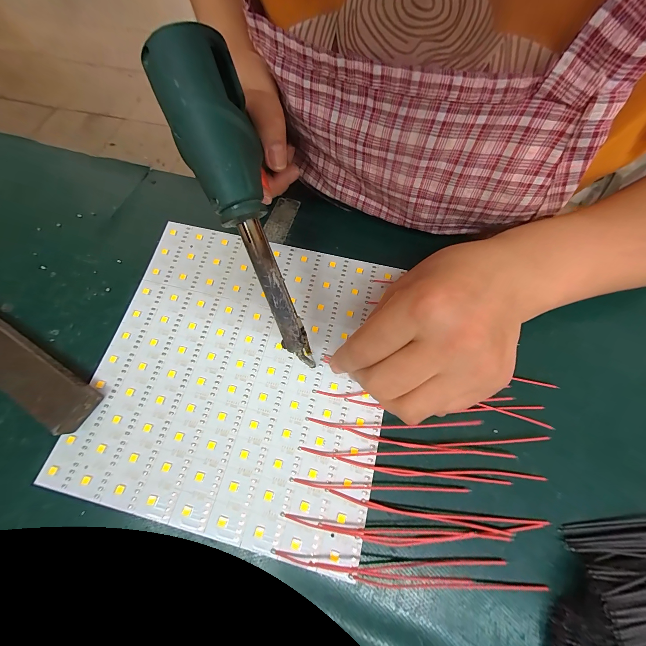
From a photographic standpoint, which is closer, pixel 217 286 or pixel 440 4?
pixel 440 4

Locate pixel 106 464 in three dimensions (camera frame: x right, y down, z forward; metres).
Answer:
(-0.144, 0.093, 0.180)

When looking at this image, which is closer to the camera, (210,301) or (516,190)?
(516,190)

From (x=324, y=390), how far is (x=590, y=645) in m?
0.187

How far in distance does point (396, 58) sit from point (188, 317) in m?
0.217

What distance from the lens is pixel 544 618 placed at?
15.4 cm

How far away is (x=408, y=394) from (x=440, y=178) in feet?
0.454

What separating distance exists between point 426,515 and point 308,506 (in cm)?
7.5

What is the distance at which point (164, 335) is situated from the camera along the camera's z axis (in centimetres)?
21.3

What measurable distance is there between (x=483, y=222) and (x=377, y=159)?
0.086 m

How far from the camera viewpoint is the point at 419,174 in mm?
179

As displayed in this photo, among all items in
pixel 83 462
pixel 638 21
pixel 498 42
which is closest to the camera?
pixel 638 21

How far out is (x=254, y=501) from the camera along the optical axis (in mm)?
173

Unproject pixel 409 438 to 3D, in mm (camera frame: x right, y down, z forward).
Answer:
(59, 79, 187)

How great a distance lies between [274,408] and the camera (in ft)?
0.639

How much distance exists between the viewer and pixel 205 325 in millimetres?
216

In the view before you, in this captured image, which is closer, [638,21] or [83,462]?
[638,21]

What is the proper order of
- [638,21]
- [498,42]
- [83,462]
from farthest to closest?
[83,462] → [498,42] → [638,21]

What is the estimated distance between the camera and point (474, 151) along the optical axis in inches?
6.17

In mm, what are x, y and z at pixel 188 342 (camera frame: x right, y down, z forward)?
(-104, 15, 211)

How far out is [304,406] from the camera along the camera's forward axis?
0.641ft

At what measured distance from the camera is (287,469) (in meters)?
0.180
